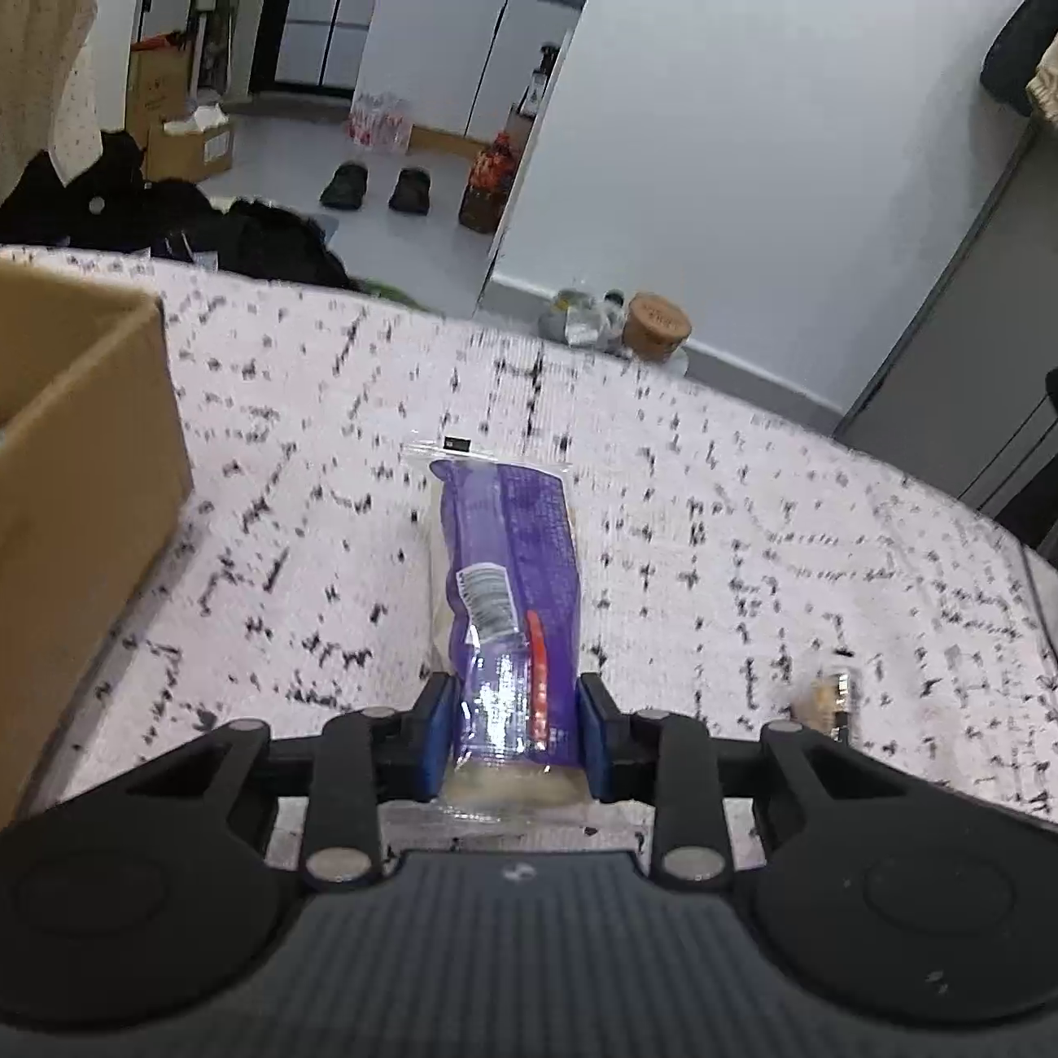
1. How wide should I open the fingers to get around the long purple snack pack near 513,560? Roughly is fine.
A grasp on the long purple snack pack near 513,560 requires a jaw opening of about 3 cm.
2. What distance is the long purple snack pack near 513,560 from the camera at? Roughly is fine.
From the lens, the long purple snack pack near 513,560 is about 16 cm away.
